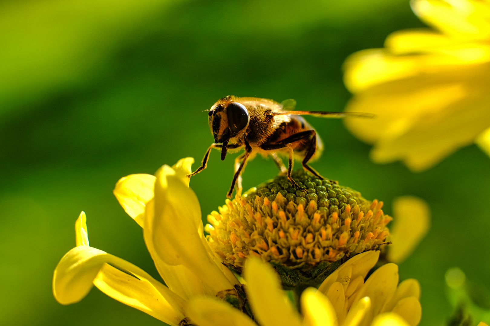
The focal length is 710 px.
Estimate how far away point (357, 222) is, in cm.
5.0
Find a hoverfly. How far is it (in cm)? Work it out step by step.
Location: (264, 133)
Edge pixels: (211, 132), (373, 116)
Size in the image = √((373 − 211)² + (132 − 116)²) = 163 px
Actual size ≈ 1.5 cm
Depth = focal length × actual size ÷ size in the image = 710 × 1.5 ÷ 163 = 6.5 cm
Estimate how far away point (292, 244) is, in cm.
4.9
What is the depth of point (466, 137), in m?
0.04
